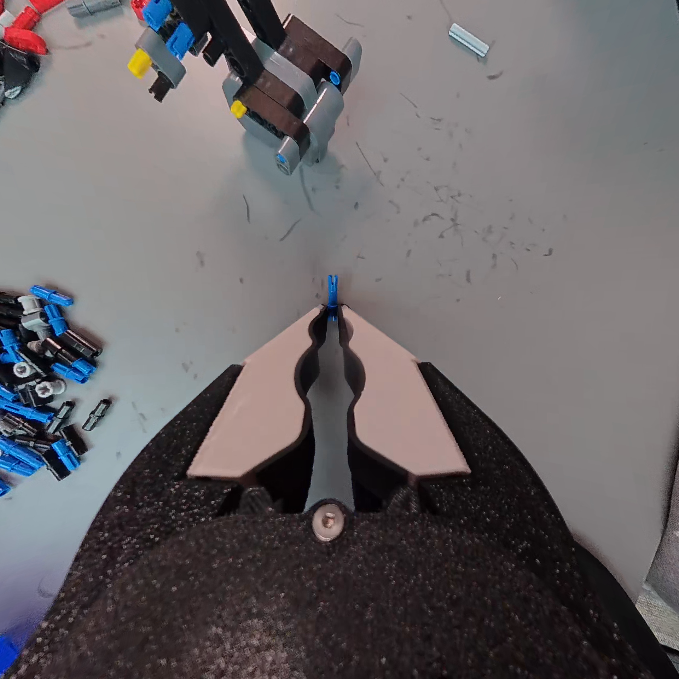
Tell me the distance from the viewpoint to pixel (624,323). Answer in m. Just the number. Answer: 0.171
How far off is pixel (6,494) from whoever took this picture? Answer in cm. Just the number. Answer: 14.0
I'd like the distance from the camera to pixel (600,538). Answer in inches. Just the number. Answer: 6.7
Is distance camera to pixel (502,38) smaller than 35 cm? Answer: yes
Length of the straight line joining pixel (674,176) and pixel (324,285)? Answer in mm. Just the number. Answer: 222
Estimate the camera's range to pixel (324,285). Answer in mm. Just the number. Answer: 154
